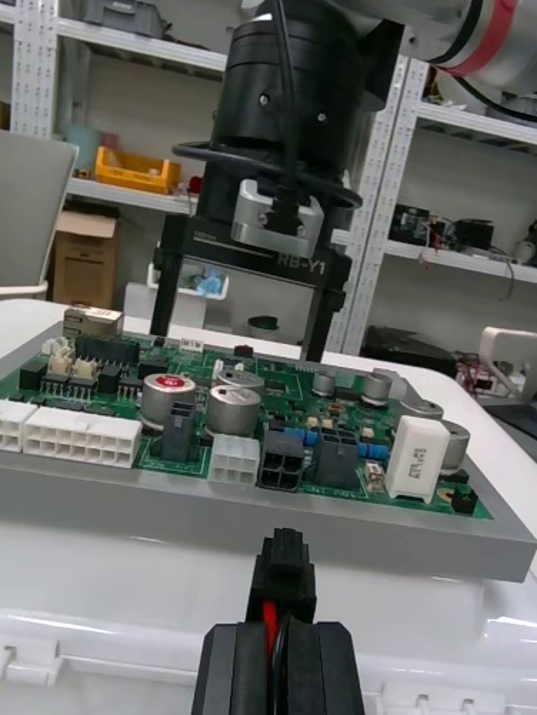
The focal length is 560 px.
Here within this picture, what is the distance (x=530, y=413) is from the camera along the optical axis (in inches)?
64.61

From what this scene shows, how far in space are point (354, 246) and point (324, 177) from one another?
2184 mm

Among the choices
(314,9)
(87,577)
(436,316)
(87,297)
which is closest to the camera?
(87,577)

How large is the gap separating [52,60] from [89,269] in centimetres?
76.9

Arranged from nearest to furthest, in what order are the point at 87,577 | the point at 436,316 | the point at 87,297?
the point at 87,577
the point at 87,297
the point at 436,316

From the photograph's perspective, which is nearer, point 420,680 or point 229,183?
point 420,680

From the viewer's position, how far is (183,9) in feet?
8.084

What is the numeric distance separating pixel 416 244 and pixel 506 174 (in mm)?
718

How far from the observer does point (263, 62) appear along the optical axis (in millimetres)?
315

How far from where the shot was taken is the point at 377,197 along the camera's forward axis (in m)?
2.389

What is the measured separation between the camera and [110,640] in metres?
0.168

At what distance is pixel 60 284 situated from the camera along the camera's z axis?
238.5 cm

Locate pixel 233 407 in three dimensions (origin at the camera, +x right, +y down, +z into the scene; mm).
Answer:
(-12, 17, 188)

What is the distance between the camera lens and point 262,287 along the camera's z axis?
9.258 feet

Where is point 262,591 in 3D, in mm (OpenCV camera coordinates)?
(-1, 46, 106)

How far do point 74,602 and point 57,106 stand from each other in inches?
97.58

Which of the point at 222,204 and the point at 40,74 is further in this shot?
the point at 40,74

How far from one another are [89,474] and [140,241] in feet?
8.422

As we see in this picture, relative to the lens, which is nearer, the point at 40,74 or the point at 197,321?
the point at 40,74

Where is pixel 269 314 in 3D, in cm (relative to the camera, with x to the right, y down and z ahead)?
(0.5, -21.5, 287.4)

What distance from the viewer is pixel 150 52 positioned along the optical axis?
2.157 m

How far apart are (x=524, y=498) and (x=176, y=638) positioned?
0.465 meters

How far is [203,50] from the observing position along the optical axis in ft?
7.078
